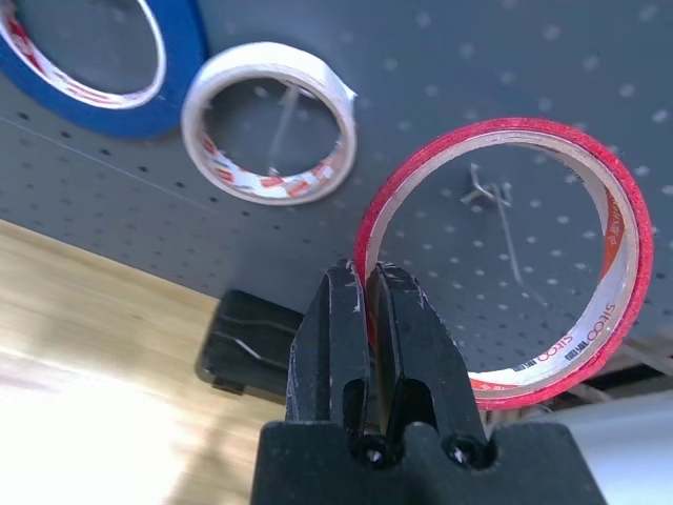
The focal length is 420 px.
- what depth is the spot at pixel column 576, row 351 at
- Approx. 14.1 cm
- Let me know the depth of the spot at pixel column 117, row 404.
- Approx. 32.8 cm
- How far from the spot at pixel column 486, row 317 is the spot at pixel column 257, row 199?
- Approx. 22.6 cm
